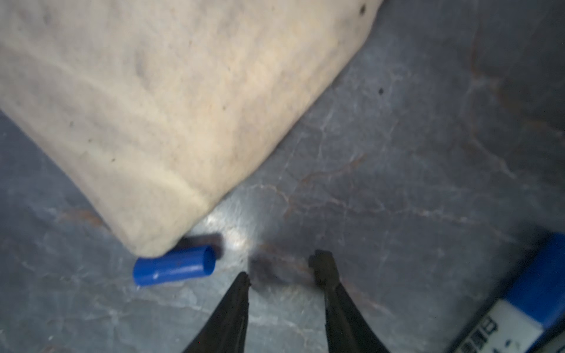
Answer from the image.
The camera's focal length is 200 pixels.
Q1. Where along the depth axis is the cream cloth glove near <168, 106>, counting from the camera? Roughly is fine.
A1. Approximately 8 centimeters

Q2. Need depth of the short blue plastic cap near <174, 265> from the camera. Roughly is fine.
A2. Approximately 9 centimeters

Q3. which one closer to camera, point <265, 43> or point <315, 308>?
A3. Point <265, 43>

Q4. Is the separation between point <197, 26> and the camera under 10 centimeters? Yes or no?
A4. Yes

